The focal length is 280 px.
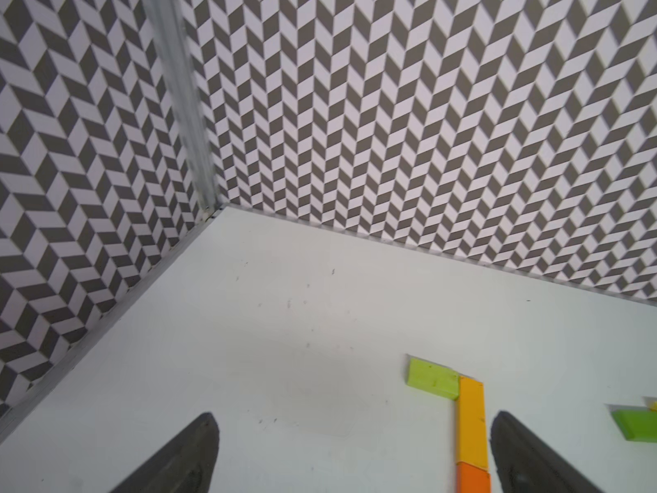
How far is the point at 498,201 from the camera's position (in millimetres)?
442

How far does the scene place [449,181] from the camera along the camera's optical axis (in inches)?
17.59

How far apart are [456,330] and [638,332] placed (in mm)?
321

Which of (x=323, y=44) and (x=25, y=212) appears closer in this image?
(x=25, y=212)

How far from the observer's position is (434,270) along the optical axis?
476mm

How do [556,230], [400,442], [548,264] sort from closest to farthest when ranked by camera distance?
1. [400,442]
2. [556,230]
3. [548,264]

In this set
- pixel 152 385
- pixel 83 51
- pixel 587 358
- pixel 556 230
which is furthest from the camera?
pixel 556 230

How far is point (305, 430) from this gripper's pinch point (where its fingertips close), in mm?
227

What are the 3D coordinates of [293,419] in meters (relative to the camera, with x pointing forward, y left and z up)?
(0.285, 0.037, -0.173)

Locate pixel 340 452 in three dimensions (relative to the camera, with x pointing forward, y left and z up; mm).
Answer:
(267, -12, -195)

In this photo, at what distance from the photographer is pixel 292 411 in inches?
11.48

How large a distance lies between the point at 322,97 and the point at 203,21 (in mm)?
188

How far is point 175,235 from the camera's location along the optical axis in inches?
20.09

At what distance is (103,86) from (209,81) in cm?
14.4

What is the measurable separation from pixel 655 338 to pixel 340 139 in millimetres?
589

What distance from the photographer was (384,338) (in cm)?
36.7

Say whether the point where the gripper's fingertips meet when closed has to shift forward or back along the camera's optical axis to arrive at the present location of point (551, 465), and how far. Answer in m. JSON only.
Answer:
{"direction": "back", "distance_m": 0.030}

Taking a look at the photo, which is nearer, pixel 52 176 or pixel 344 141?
pixel 52 176

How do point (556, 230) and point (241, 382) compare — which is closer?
point (241, 382)

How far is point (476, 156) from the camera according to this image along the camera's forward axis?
414 millimetres

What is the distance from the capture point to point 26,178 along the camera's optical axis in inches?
11.61

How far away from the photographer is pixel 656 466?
0.27 meters

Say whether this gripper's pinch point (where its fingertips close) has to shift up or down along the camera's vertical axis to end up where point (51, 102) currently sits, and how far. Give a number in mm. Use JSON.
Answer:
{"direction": "up", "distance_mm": 194}

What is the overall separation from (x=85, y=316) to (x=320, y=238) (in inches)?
13.82

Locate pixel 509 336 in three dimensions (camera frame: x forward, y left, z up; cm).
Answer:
(38.7, -26.6, -12.4)

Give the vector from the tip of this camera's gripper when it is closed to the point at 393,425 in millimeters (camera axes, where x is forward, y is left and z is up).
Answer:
(197, -68, -128)

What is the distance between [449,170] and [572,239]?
23.4 centimetres
